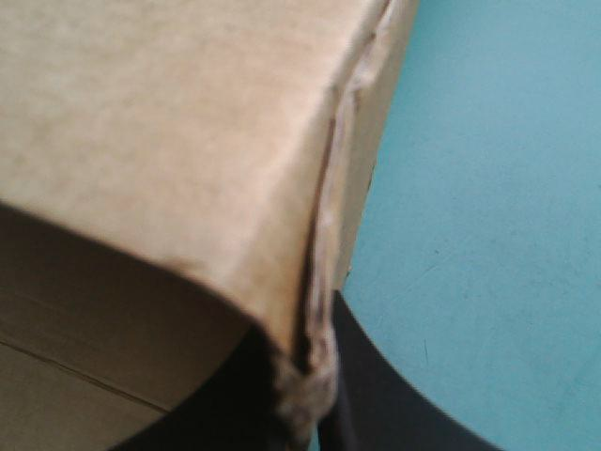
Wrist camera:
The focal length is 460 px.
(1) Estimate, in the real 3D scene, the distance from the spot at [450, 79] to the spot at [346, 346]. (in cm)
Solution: ~28.1 centimetres
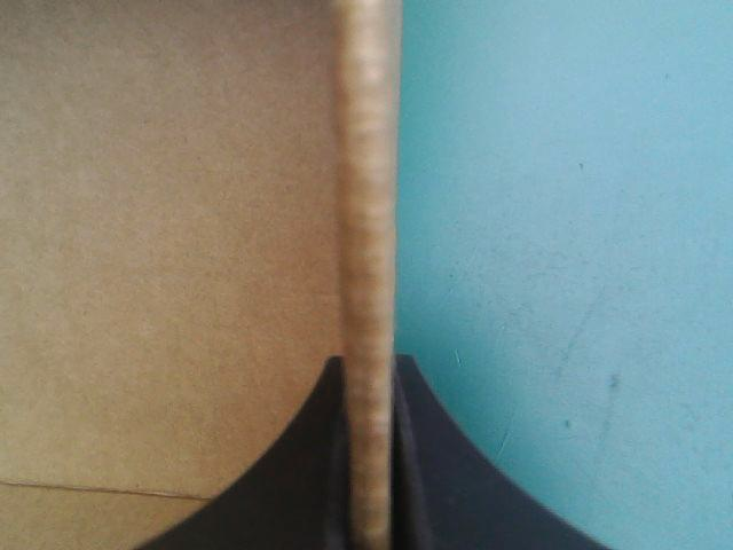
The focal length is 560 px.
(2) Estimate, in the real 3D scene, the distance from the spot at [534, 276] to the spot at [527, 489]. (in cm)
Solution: ~13.2 centimetres
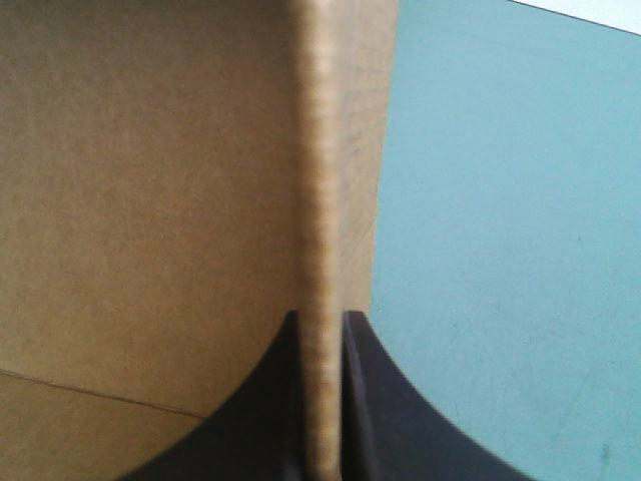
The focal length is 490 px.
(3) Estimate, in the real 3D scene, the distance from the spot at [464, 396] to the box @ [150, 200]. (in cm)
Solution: ~25.7 centimetres
